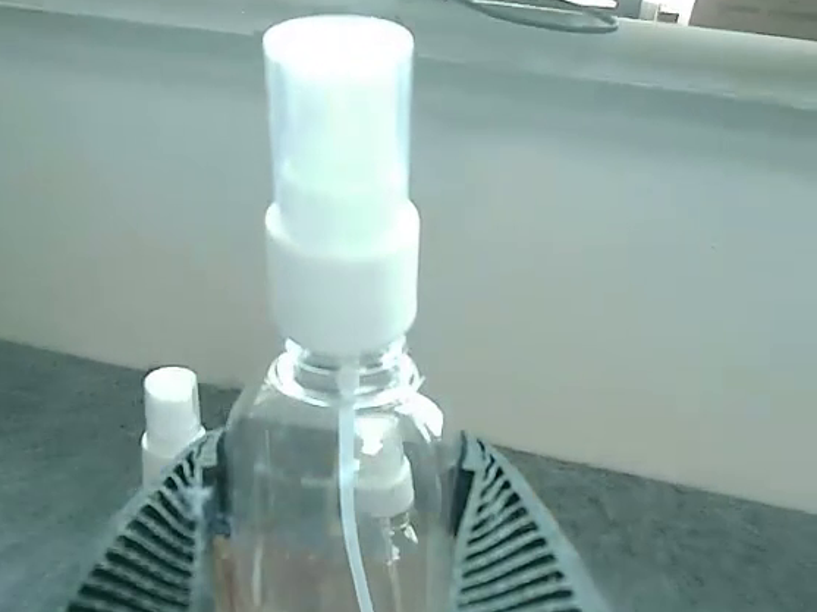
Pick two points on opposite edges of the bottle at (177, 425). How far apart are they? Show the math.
True size ≈ 1.8 cm
Opposite edges: (145, 425), (201, 425)
Size in pixels = 201 − 145 = 56 px
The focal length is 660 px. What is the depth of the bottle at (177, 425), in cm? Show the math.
Depth = focal length × true size / size in pixels = 660 × 1.8 / 56 = 21.2 cm
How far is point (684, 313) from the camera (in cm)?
38.3
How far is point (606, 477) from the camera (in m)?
0.426
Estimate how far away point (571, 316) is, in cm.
39.9
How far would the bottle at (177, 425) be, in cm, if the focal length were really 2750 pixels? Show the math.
Depth = focal length × true size / size in pixels = 2750 × 1.8 / 56 = 88.4 cm
